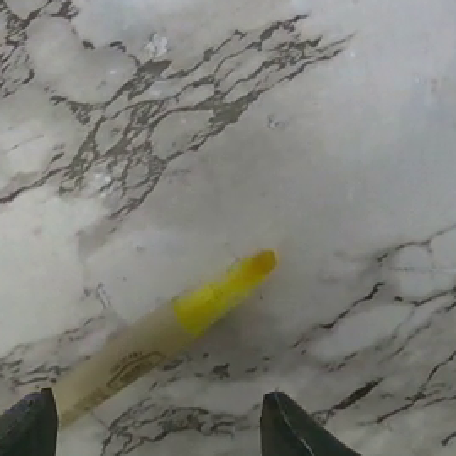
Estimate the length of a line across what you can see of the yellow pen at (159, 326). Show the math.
True size ≈ 1.2 cm
Edges: (150, 312), (176, 352)
Apparent size = √((176 - 150)² + (352 - 312)²) = 48 px
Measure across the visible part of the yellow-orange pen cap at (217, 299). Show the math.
True size ≈ 2.6 cm
Edges: (179, 321), (275, 267)
Apparent size = √((275 - 179)² + (321 - 267)²) = 110 px
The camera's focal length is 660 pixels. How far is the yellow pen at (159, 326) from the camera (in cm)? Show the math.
Distance from the camera = focal length × true size / apparent size = 660 × 1.2 / 48 = 16.5 cm
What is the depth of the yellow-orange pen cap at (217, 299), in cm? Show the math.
Distance from the camera = focal length × true size / apparent size = 660 × 2.6 / 110 = 15.6 cm
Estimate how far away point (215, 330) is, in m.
0.160
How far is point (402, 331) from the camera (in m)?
0.147
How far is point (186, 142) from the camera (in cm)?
14.4
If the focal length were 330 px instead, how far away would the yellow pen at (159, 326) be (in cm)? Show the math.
Distance from the camera = focal length × true size / apparent size = 330 × 1.2 / 48 = 8.2 cm
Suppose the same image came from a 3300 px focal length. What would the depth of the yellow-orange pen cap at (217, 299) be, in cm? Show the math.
Distance from the camera = focal length × true size / apparent size = 3300 × 2.6 / 110 = 78.0 cm
